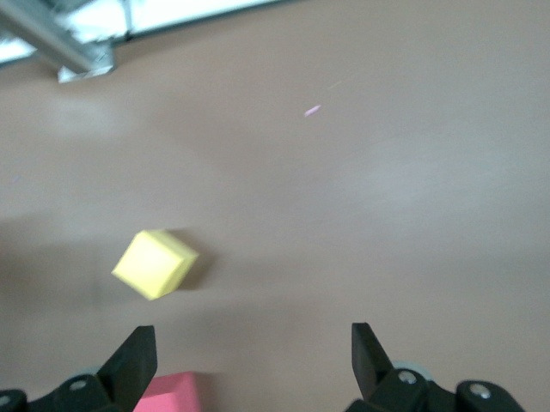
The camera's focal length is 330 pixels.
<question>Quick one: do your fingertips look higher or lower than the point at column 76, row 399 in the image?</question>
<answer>higher</answer>
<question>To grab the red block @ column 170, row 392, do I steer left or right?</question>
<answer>left</answer>
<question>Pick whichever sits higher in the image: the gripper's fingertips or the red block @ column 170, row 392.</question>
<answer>the gripper's fingertips</answer>
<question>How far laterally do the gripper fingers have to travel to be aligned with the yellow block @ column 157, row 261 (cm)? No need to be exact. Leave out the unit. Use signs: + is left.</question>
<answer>13</answer>
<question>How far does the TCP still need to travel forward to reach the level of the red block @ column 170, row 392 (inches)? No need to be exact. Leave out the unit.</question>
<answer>8</answer>
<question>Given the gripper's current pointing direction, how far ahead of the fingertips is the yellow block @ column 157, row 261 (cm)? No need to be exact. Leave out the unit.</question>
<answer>24</answer>
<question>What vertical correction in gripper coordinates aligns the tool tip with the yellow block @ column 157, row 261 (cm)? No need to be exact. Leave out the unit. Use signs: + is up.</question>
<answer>-3</answer>
